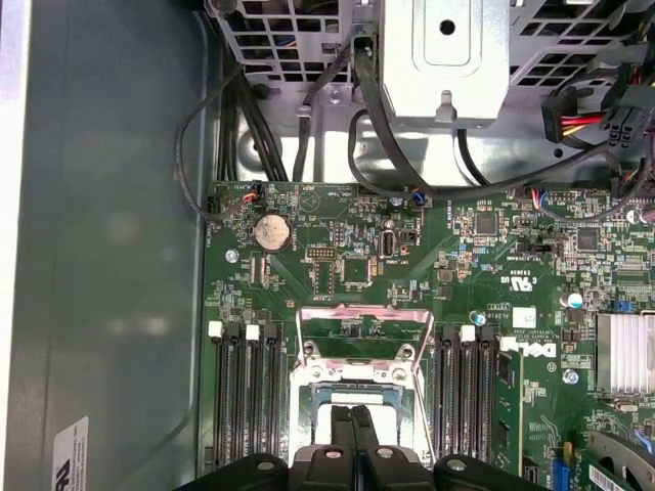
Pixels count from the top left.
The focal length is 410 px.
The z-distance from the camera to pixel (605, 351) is 22cm.
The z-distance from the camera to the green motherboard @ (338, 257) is 23cm.
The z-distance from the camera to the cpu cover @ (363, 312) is 23cm.
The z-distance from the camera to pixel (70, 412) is 12cm.
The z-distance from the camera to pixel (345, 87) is 25cm.
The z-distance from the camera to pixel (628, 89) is 15cm.
